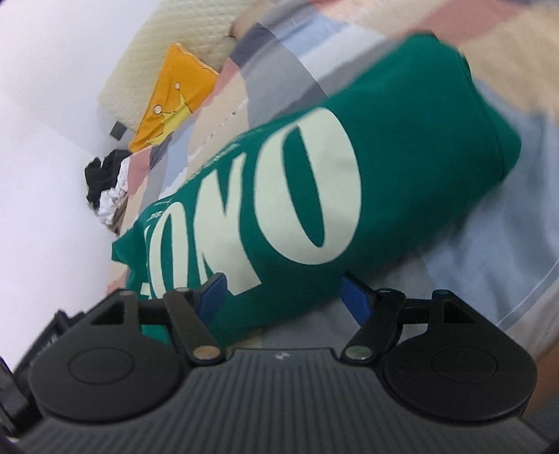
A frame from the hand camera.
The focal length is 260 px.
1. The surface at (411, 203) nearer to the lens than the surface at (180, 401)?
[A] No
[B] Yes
A
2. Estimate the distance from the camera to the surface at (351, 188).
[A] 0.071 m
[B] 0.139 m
B
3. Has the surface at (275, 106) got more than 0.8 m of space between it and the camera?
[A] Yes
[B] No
B
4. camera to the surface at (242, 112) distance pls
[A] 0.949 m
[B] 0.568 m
B
